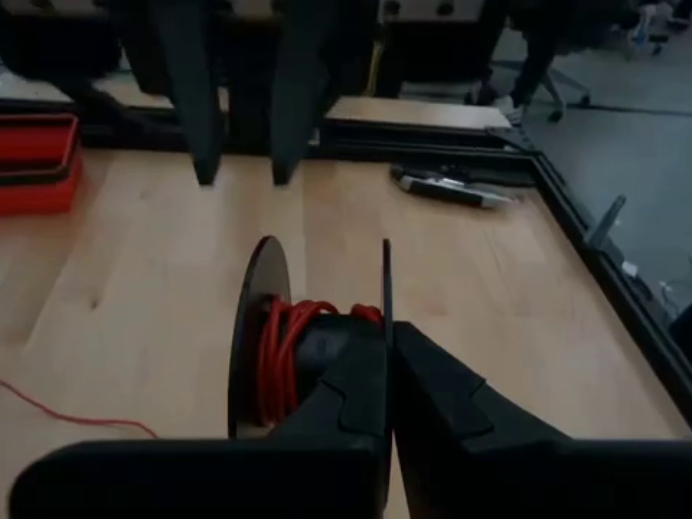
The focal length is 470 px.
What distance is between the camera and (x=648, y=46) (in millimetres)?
3748

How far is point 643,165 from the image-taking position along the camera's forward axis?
7.827ft

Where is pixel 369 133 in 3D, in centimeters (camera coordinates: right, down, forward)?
(3.1, -16.5, 61.4)

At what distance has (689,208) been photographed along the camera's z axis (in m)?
2.14

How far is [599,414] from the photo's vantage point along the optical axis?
1.203 feet

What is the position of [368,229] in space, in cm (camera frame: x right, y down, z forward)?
(2.3, -3.1, 49.8)

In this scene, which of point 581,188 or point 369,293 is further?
point 581,188

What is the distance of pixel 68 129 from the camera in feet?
1.62

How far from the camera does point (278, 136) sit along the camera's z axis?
0.397 ft

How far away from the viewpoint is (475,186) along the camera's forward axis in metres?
0.56

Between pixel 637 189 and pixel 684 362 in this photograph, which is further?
pixel 637 189

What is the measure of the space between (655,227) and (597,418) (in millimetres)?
2006

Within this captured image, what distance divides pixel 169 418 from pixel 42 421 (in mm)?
83

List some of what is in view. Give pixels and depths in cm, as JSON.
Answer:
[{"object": "small black spool", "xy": [307, 353], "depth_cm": 11.7}]

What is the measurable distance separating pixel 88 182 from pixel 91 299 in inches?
6.84

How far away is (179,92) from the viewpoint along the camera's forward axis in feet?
0.40

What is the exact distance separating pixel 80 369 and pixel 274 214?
0.24 meters
